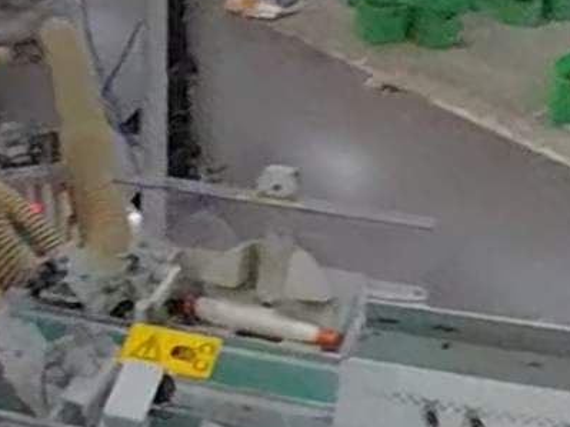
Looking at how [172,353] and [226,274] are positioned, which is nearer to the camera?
[172,353]

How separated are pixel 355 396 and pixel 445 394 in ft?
0.290

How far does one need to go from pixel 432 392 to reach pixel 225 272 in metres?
0.396

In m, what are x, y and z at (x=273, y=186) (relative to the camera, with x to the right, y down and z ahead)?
(-0.015, -0.035, 1.195)

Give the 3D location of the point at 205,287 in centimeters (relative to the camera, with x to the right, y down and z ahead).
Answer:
(-10.5, 9.7, 120.4)

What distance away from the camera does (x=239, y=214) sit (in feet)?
3.966

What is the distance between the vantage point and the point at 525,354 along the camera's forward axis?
103.2 cm

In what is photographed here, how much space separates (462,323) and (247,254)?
0.974ft

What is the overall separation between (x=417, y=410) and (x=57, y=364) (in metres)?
0.370

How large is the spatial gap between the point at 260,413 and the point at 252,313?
8.07 inches

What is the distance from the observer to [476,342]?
1045 millimetres

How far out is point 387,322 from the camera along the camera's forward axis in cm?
104.7

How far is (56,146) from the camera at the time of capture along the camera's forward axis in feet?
6.700

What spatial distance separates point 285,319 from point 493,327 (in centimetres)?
26.0

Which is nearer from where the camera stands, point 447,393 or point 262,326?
point 447,393

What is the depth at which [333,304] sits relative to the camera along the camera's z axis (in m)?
1.164

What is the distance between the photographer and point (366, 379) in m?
0.915

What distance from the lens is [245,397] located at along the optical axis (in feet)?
3.193

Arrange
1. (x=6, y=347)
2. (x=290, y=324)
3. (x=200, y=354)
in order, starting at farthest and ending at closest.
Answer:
(x=290, y=324), (x=6, y=347), (x=200, y=354)

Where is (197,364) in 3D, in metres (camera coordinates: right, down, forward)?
(-0.078, 0.136, 0.829)

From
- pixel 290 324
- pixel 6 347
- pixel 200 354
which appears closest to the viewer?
pixel 200 354

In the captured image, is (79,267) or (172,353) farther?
(79,267)

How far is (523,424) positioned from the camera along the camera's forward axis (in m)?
0.865
